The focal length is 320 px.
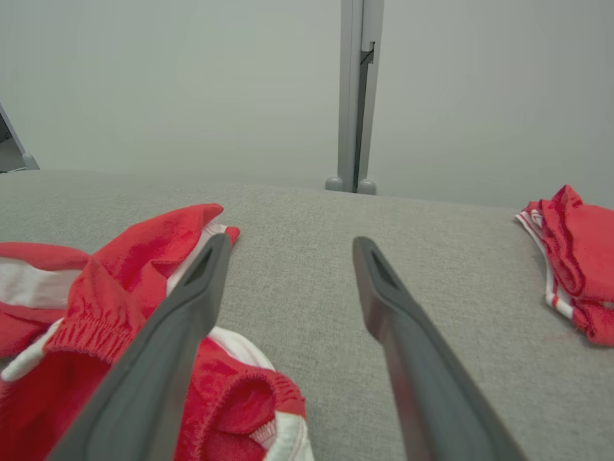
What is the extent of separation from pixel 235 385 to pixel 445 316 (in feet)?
0.51

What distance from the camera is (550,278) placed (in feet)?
0.83

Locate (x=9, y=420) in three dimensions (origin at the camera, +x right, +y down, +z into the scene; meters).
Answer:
(-0.124, 0.079, 0.120)

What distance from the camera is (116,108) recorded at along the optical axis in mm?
740

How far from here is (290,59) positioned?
0.58m

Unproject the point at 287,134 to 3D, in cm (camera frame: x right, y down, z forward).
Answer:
(-4.2, -20.6, 66.8)

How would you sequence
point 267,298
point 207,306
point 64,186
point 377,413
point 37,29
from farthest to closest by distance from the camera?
point 37,29 → point 64,186 → point 267,298 → point 377,413 → point 207,306

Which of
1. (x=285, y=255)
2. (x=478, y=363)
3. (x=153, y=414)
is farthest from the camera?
(x=285, y=255)

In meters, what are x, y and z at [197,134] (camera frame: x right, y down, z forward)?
(-0.258, -0.227, 0.723)

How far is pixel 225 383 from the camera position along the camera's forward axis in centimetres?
14.9

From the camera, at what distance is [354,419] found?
172 millimetres

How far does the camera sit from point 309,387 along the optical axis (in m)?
0.19

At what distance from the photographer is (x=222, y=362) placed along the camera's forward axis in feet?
0.54

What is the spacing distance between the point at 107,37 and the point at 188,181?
48.0 centimetres

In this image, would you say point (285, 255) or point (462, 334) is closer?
point (462, 334)

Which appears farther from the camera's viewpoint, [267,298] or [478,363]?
[267,298]

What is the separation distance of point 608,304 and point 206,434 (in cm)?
26.6

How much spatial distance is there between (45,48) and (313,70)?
0.66 metres

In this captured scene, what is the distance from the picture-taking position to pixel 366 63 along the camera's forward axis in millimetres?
566

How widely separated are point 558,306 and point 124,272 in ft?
1.02

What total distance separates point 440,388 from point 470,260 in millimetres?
244

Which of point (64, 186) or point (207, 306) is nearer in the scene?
point (207, 306)

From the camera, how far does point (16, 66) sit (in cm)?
74.3
